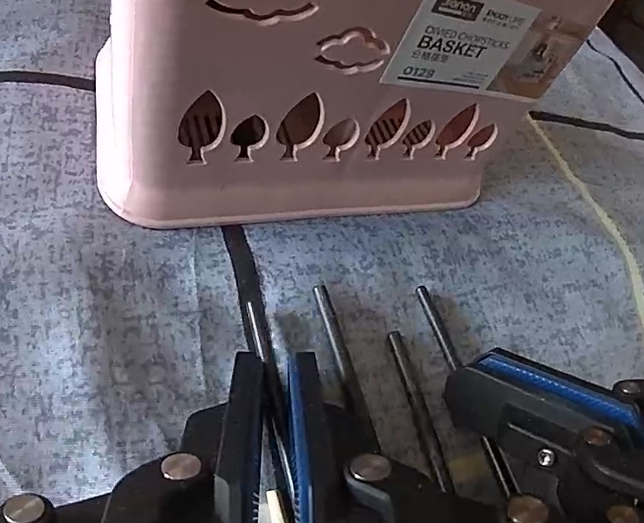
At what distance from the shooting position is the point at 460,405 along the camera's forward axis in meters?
0.14

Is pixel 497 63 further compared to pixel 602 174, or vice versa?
pixel 602 174

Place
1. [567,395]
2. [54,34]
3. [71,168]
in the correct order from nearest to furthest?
[567,395] → [71,168] → [54,34]

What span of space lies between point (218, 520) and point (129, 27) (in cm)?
10.0

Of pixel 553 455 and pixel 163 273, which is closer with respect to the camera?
pixel 553 455

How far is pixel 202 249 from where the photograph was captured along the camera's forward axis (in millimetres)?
147

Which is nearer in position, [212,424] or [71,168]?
[212,424]

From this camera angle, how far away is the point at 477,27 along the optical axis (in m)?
0.12

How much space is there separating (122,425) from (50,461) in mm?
21

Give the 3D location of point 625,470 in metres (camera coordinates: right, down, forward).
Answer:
(0.066, 0.045, 0.089)

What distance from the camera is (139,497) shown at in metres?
0.07

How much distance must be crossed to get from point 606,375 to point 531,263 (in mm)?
54

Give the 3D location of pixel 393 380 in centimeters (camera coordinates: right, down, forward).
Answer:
(2.1, 3.4, 14.4)

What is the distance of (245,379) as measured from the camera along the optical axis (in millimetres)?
108

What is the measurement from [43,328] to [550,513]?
0.397ft

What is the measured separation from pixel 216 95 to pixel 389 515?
0.10 m

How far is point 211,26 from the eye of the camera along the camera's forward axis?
3.91 inches

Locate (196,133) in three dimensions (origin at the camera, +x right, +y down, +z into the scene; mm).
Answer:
(-33, -34, 129)

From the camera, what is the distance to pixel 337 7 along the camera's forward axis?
0.340 feet

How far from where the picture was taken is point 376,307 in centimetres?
15.5

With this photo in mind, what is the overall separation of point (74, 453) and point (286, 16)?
0.11 meters

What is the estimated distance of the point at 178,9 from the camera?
0.09 m

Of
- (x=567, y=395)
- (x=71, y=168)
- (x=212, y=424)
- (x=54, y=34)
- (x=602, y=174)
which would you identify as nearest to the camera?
(x=212, y=424)
